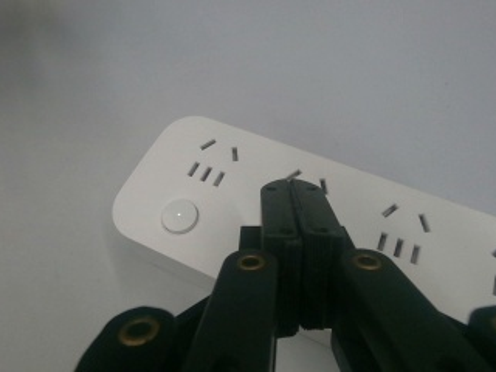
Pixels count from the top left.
Which is it in the photo: is the power strip to the left or to the right of the round white button?
Answer: right
In the robot's view, is the round white button narrower than 3 cm?
Answer: yes
